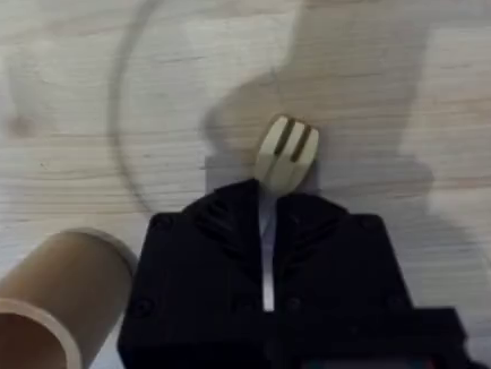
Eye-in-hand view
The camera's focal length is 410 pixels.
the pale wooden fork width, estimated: 2.8 cm
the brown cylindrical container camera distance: 17.5 cm
